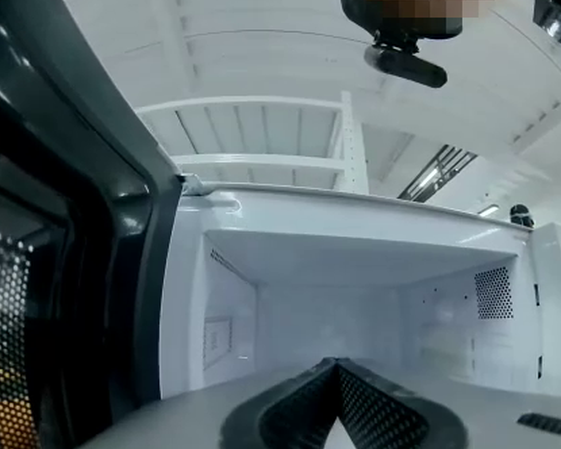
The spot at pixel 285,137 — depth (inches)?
50.8in
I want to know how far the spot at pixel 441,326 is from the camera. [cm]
20.5cm
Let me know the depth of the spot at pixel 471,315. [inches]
6.2in
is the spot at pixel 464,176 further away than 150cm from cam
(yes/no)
yes
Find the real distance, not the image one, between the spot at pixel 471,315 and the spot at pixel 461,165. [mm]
3774mm
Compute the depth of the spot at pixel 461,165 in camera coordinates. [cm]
253.8cm
